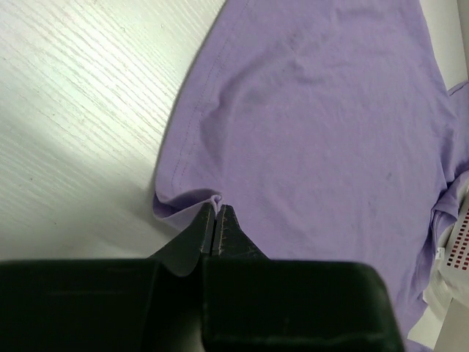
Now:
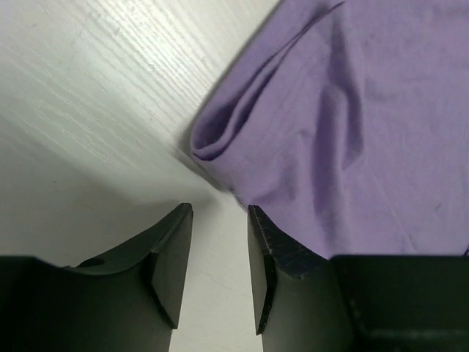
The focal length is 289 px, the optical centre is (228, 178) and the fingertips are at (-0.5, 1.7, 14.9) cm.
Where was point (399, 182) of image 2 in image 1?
[346, 151]
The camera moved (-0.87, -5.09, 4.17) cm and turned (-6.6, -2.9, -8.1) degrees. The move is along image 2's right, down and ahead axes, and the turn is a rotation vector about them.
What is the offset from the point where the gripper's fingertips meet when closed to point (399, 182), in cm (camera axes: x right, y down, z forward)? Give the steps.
In image 1: (346, 151)
Lens distortion: small
Corrected for the turn = (346, 151) rotated by (6.6, 2.9, 8.1) degrees = (370, 135)
Parallax in y = 135 - 182 = -47 px
Pixels from centre = 135 - 178 = -43 px
Depth = (focal length * move down - pixels from centre * move ahead) / parallax = (289 * (-5.09) - (-43) * 4.17) / (-47) = (-1471.01 - (-179.31)) / (-47) = -1291.7 / (-47) = 27.5 cm
Right of the camera: about 16.5 cm
Down from the camera: about 0.4 cm
Offset = (right, down, depth) - fingertips = (16.5, 0.4, 27.5) - (-0.5, 1.7, 14.9) = (17.0, -1.3, 12.6) cm
Would the fingertips close on that exact spot? no
